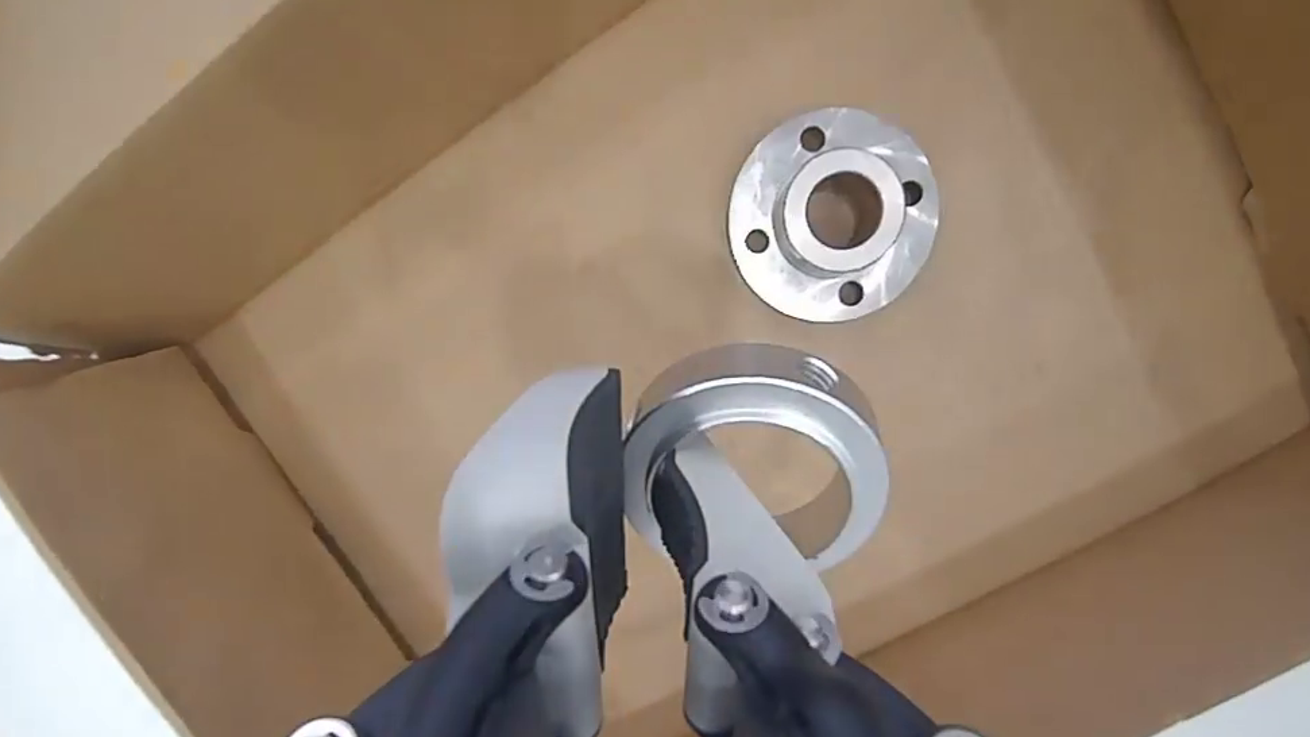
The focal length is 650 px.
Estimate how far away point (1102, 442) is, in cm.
18.5
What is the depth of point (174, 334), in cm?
19.8
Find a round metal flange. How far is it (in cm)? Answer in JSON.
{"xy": [775, 190], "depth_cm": 17.4}
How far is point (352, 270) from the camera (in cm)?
19.8
